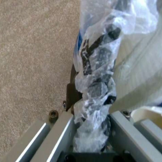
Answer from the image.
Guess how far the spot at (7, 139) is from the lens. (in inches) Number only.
13.0
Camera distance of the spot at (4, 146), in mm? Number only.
324
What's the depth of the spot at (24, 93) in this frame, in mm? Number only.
362
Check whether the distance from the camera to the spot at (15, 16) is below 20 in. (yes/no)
yes
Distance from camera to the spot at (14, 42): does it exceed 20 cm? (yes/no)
yes
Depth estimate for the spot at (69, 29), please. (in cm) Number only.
43.5
